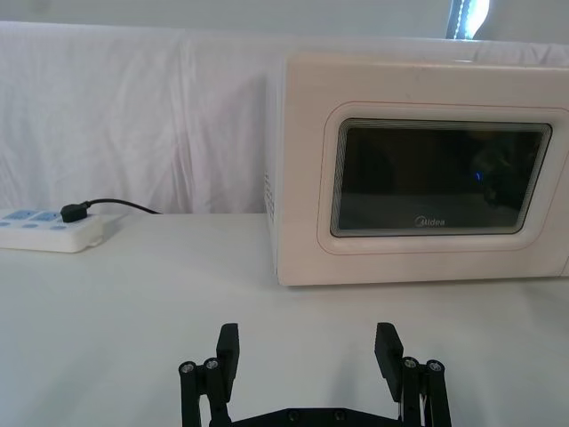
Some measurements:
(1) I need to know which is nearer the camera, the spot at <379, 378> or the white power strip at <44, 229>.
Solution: the spot at <379, 378>
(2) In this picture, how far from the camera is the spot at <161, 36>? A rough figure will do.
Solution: approximately 58 centimeters
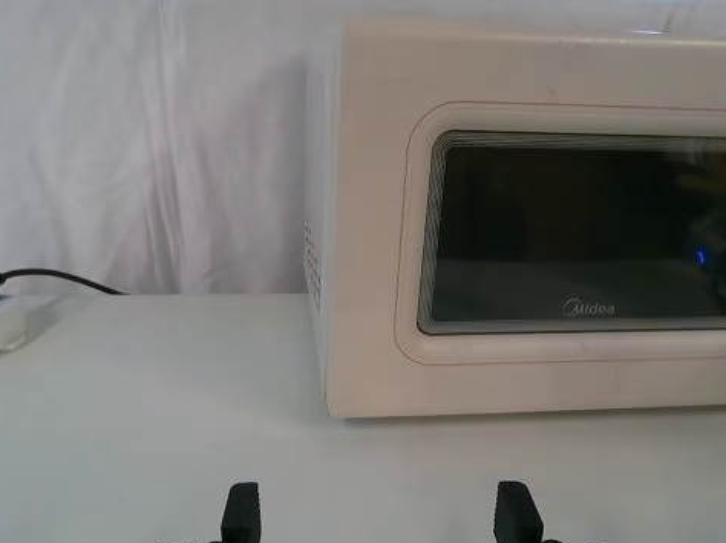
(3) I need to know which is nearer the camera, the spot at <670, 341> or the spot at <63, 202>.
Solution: the spot at <670, 341>
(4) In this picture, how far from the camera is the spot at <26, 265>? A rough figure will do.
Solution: approximately 64 centimeters
